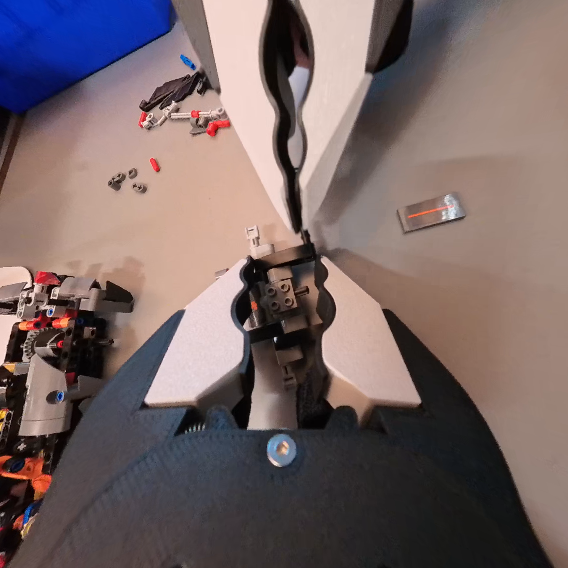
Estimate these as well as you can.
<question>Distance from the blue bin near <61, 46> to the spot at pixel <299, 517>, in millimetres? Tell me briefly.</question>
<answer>About 453 mm, straight-line.</answer>
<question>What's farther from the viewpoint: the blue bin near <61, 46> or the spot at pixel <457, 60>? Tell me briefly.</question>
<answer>The farther one is the blue bin near <61, 46>.</answer>
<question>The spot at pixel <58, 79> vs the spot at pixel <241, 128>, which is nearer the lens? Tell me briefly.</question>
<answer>Going with the spot at pixel <241, 128>.</answer>
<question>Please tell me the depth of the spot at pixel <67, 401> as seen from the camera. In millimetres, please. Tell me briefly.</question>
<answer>Maybe 148 mm.</answer>
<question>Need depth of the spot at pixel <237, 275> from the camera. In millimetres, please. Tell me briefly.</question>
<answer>Estimated at 113 mm.</answer>
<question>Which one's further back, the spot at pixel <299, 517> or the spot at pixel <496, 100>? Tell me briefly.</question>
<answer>The spot at pixel <496, 100> lies farther out.</answer>
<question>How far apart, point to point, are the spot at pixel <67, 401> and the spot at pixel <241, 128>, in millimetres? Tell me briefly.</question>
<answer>Looks like 186 mm.</answer>
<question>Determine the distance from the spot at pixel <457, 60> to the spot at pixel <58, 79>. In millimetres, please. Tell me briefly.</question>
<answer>Estimated: 435 mm.</answer>
